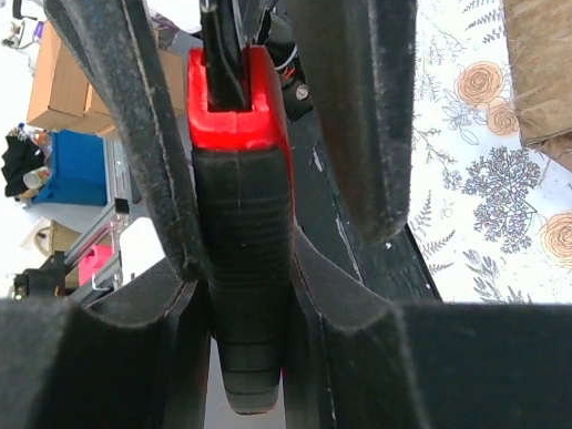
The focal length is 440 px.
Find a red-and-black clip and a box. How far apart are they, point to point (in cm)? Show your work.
Red-and-black clip: pixel (235, 102), depth ~ 7.3 cm
Box: pixel (58, 96), depth ~ 61.8 cm
Difference in the image plane ~ 28.8 cm
Depth difference = 61.8 - 7.3 = 54.5 cm
Distance = sqrt(difference in the image plane**2 + depth difference**2) = sqrt(28.8**2 + 54.5**2) = 61.6 cm
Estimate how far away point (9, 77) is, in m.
2.537
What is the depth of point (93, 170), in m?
2.322
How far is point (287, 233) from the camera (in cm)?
8.4
